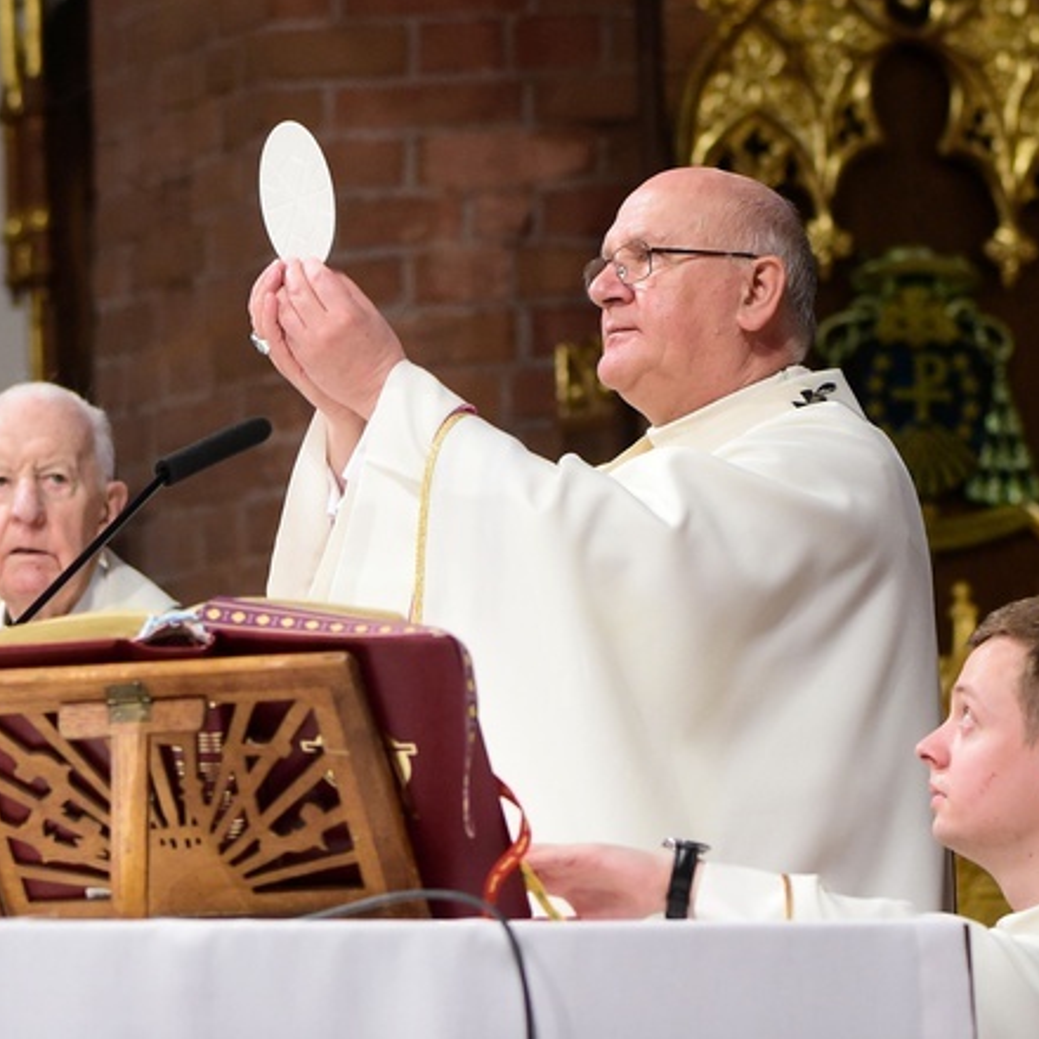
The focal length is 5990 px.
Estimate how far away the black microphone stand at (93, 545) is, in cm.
600.8
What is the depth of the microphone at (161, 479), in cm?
635.2
